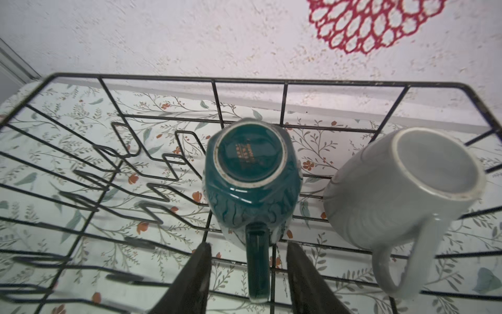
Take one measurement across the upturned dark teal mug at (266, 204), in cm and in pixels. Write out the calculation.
True size: about 5.6 cm
Edge pixels: (218, 224), (300, 191)
Apparent size = sqrt((300 - 218)^2 + (224 - 191)^2) = 88 px
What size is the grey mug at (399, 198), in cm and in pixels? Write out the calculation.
True size: about 10.6 cm
Edge pixels: (366, 249), (443, 133)
Apparent size = sqrt((443 - 366)^2 + (249 - 133)^2) = 139 px
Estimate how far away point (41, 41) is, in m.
0.358
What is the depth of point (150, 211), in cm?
23.9
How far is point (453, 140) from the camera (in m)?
0.121
